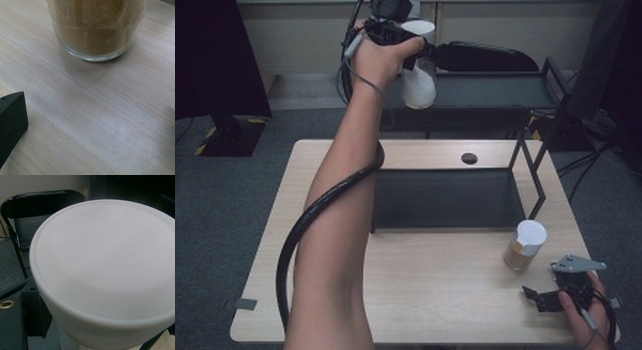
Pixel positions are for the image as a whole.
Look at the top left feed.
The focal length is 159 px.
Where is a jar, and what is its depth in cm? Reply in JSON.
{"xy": [97, 29], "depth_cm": 10.8}
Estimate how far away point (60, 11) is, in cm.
10.4
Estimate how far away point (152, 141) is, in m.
0.120
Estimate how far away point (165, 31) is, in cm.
17.2
